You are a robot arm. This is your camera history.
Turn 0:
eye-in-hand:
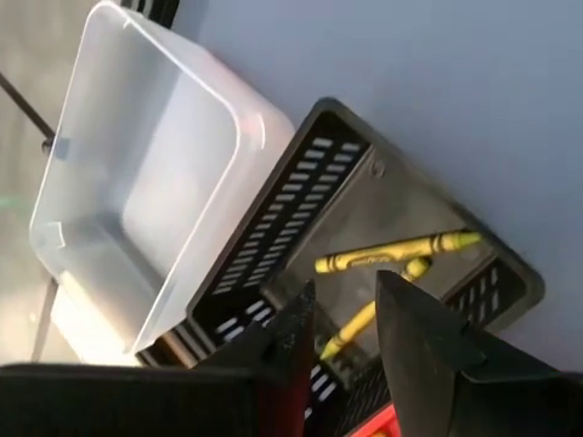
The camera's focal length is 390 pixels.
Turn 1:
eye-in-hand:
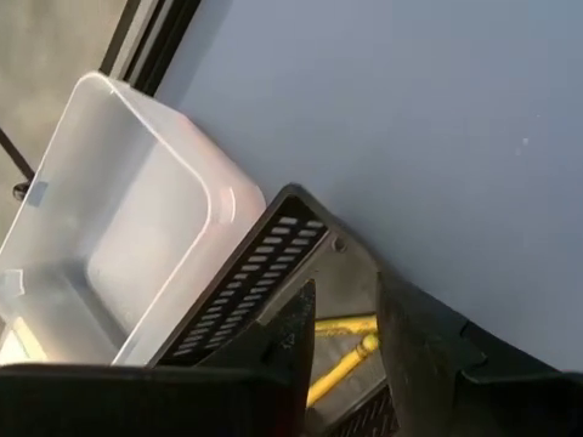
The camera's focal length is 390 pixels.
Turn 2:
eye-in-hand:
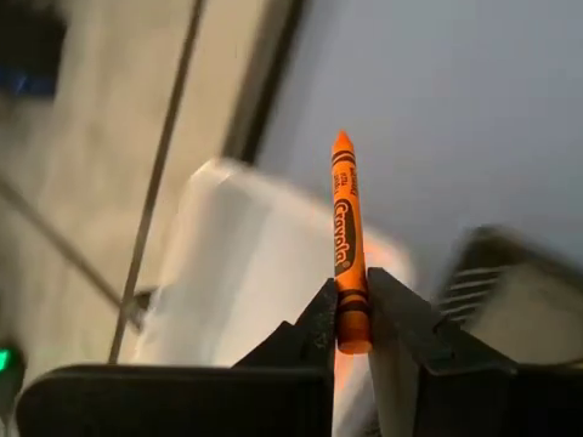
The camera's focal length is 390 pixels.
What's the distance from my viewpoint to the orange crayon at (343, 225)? ~4.3 inches
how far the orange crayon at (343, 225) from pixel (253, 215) ~6.6 inches
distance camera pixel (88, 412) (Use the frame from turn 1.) ~1.4 inches
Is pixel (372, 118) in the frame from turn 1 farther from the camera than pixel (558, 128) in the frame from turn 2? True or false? True
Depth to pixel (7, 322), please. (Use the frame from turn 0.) ~107.7 inches
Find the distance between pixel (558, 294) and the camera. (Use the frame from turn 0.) ~6.8 inches
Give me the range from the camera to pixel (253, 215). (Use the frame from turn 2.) ~10.7 inches
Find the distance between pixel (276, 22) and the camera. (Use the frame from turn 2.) ~9.8 inches
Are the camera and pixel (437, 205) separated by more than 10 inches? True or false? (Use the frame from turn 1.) False
